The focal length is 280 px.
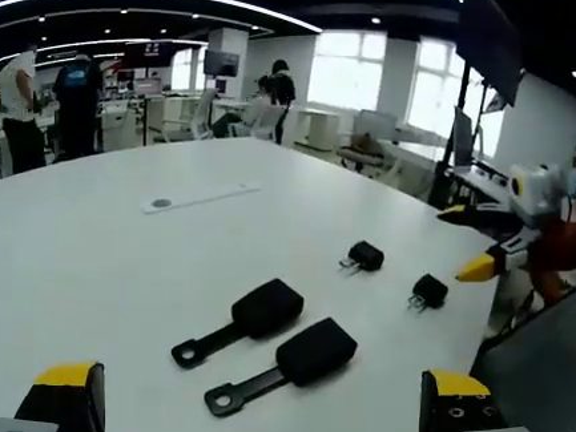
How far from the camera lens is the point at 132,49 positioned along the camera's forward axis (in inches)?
135.72

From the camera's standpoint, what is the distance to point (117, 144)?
2.75 metres

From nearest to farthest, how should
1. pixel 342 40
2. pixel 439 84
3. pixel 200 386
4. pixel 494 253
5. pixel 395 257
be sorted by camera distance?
pixel 200 386, pixel 494 253, pixel 395 257, pixel 439 84, pixel 342 40

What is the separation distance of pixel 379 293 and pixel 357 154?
282.7 centimetres

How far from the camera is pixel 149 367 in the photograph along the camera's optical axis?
21.9 cm

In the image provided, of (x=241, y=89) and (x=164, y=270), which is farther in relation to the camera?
(x=241, y=89)

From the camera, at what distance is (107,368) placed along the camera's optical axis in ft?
0.66

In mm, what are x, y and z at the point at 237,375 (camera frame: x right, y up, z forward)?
(-46, -153, 236)

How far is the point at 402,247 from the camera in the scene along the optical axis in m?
0.53

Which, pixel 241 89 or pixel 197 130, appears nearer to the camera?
pixel 197 130

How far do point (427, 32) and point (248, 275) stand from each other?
18.279 feet

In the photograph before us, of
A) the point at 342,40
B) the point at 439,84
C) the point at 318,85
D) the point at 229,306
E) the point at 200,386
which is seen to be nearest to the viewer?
the point at 200,386

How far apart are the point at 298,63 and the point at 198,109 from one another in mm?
4059

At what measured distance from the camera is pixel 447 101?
158.64 inches

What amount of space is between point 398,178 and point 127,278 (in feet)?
8.65

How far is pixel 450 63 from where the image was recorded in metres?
3.81

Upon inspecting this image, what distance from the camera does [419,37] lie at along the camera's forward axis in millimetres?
4011

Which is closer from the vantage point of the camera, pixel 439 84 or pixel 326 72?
pixel 439 84

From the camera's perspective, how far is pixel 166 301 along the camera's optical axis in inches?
12.14

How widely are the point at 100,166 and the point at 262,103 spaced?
270.5cm

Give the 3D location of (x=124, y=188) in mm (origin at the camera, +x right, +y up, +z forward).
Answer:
(-393, 75, 598)

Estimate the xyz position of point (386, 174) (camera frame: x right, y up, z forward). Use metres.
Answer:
(0.996, 0.424, 2.707)

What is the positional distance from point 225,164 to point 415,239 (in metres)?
0.60
